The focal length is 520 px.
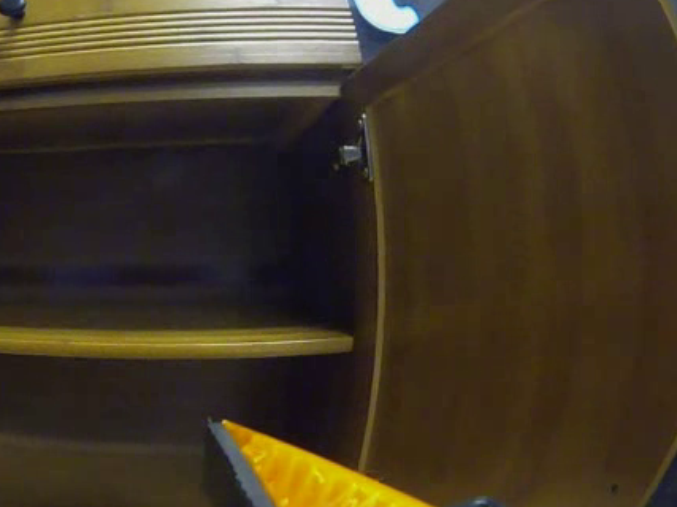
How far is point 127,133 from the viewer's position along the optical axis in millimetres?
542

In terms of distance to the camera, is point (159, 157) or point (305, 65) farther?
point (159, 157)

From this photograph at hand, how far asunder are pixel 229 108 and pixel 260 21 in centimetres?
10.0

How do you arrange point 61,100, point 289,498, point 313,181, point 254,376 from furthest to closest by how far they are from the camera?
point 254,376 > point 313,181 > point 61,100 > point 289,498

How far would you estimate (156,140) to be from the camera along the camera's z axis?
2.007 feet

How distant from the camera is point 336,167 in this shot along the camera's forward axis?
1.584 ft

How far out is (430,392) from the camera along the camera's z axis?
35.3cm

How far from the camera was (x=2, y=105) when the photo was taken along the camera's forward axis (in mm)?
336

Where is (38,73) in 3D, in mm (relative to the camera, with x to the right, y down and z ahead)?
(-230, -168, 330)

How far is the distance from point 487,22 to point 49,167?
653 mm

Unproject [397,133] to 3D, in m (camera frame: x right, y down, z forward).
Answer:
(0.049, -0.096, 0.375)

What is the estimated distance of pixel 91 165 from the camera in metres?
0.671

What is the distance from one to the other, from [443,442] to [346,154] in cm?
26.0

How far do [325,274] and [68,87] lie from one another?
335 mm

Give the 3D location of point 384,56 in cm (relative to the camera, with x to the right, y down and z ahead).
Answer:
(4.7, -16.0, 36.1)

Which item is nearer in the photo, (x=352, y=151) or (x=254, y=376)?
(x=352, y=151)

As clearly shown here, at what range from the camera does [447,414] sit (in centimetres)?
33.1

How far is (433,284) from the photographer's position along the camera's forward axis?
1.159 ft

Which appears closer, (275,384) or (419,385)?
(419,385)

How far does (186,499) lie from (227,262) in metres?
0.388

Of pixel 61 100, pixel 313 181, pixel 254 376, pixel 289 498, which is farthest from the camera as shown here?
pixel 254 376

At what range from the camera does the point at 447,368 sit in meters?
0.336

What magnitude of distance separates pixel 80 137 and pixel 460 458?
556 mm
